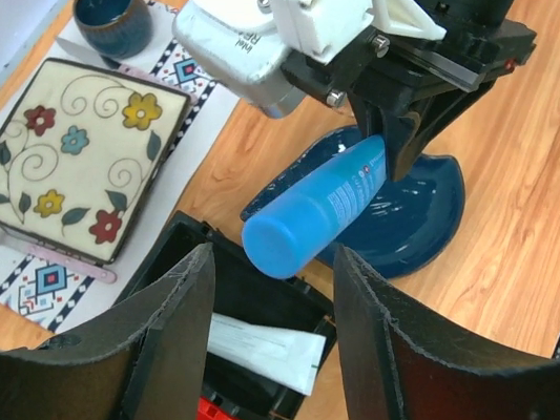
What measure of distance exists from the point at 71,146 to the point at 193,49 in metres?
0.453

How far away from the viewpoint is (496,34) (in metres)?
0.165

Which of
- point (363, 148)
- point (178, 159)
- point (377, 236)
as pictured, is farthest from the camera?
point (178, 159)

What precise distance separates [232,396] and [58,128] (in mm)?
375

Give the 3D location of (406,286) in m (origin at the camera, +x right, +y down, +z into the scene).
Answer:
(0.122, 0.074, 0.443)

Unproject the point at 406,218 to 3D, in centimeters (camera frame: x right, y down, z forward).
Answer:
(12.2, 0.8, 44.1)

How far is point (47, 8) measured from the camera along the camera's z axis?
629 millimetres

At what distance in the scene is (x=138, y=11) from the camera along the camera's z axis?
530 mm

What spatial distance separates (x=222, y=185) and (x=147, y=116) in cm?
12.4

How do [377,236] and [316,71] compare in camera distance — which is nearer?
[316,71]

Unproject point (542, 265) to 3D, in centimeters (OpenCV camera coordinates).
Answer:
(25.0, 5.2, 43.2)

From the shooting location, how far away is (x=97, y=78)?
1.793ft

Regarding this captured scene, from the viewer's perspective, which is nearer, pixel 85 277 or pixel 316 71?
pixel 316 71

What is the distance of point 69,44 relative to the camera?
0.587 meters

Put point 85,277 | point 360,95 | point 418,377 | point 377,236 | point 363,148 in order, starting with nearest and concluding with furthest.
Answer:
point 418,377, point 360,95, point 363,148, point 377,236, point 85,277

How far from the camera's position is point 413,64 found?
158 millimetres

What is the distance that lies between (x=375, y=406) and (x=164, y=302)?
4.7 centimetres

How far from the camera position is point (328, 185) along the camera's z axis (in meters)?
0.195

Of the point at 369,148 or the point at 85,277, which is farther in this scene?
the point at 85,277

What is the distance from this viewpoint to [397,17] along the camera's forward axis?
137mm

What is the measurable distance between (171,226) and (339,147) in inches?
7.39

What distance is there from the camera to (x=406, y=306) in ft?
0.316
